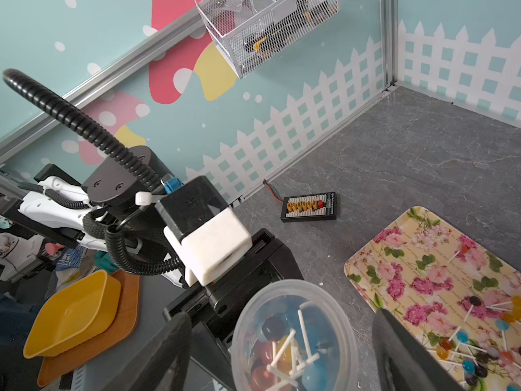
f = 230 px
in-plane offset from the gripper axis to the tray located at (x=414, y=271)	right 25.2 centimetres; down 21.8 centimetres
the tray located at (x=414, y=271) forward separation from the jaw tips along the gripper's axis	27.2 centimetres
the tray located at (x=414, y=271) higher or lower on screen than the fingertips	higher
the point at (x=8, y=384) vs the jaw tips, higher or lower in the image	lower
